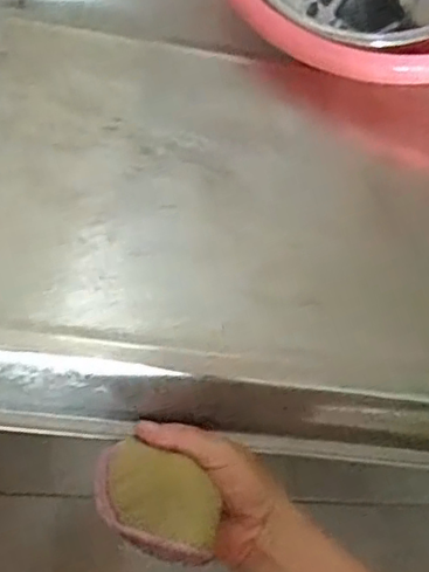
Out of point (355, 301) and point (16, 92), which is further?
point (16, 92)

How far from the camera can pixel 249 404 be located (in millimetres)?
470

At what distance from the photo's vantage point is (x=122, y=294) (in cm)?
47.8

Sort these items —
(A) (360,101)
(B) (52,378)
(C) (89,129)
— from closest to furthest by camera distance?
(B) (52,378)
(C) (89,129)
(A) (360,101)

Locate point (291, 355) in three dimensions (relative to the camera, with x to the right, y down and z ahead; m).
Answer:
(0.051, 0.045, 0.476)

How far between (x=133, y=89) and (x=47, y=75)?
0.070 m

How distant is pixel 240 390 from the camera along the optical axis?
467 mm

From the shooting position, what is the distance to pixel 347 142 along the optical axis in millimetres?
591

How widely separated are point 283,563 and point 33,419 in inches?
7.06

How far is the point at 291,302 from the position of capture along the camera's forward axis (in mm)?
491

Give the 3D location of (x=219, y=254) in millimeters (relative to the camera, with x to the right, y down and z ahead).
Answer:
(3, -22, 501)

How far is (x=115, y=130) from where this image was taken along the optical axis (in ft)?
1.846

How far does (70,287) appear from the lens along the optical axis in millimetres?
476

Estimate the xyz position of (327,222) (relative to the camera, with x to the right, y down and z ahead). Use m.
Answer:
(0.084, -0.047, 0.534)

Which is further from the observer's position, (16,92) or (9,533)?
(9,533)

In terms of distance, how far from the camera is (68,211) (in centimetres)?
51.0

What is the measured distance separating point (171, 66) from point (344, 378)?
0.312 meters

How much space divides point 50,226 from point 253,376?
172 mm

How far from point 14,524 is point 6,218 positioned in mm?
326

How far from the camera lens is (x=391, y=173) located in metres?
0.570

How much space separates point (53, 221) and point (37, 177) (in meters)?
0.042

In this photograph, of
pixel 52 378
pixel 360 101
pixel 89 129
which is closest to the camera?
pixel 52 378

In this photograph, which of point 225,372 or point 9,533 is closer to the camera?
point 225,372
